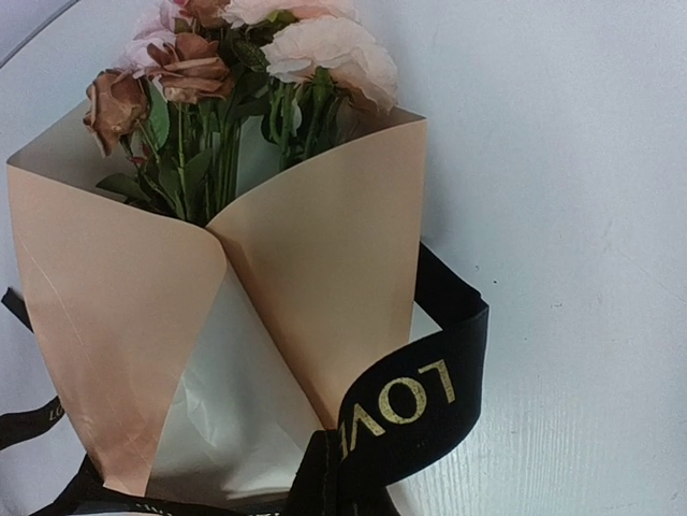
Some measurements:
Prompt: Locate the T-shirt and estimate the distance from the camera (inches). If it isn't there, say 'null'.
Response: null

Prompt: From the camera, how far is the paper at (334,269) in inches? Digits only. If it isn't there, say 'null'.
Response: 6

